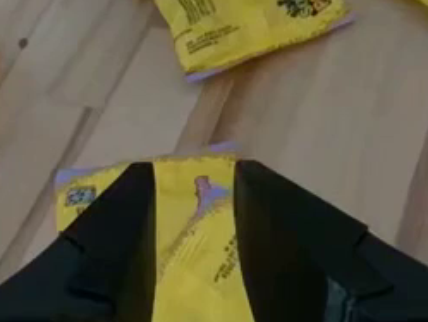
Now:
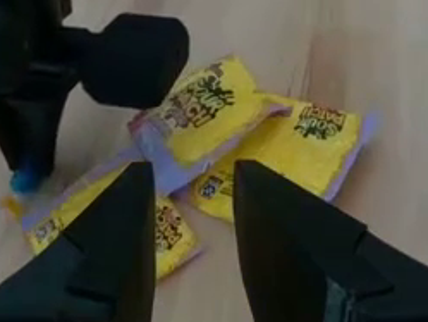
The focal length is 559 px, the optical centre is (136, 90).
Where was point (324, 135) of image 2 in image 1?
out of view
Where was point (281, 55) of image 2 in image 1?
out of view
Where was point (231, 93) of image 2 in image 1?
out of view
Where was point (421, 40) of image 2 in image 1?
out of view
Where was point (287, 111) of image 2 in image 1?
out of view
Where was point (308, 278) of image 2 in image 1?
on the gripper
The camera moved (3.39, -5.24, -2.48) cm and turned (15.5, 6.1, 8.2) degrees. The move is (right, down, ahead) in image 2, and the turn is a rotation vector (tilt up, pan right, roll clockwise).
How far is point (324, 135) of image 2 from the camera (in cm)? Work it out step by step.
In image 1: out of view, so can't triangulate
Estimated depth ≈ 26.9 cm
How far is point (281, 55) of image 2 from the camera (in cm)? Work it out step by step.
In image 1: out of view, so can't triangulate
Estimated depth ≈ 33.3 cm
